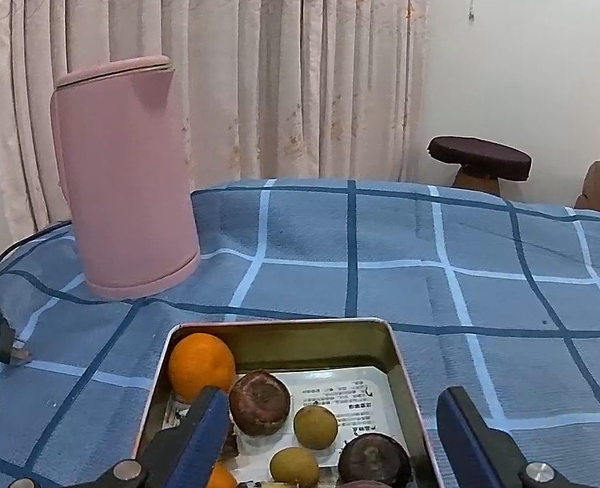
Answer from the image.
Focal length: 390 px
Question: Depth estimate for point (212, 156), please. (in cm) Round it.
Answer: approximately 127 centimeters

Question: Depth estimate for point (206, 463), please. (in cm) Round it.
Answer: approximately 9 centimeters

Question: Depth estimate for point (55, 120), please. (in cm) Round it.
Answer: approximately 31 centimeters

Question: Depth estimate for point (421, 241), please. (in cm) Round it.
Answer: approximately 43 centimeters

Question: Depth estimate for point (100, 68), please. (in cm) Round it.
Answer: approximately 28 centimeters

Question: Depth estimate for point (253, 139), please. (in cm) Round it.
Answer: approximately 138 centimeters

